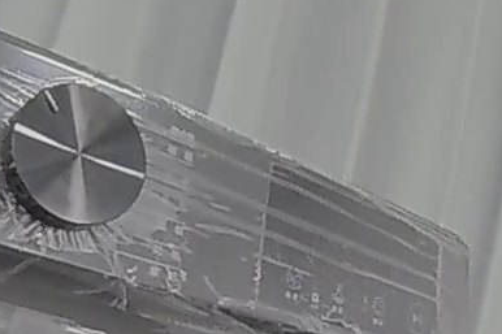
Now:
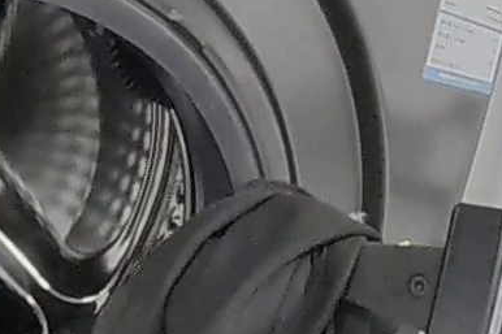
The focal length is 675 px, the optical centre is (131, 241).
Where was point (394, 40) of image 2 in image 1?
out of view
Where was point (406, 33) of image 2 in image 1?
out of view
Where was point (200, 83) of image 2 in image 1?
out of view
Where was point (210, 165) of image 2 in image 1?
out of view
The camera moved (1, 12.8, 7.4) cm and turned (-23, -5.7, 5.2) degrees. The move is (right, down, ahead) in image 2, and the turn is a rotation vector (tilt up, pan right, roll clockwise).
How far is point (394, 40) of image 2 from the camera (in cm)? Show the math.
Match in image 1: out of view, so can't triangulate
Depth ≈ 32.1 cm
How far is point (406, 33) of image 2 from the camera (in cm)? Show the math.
Match in image 1: out of view, so can't triangulate
Depth ≈ 32.3 cm
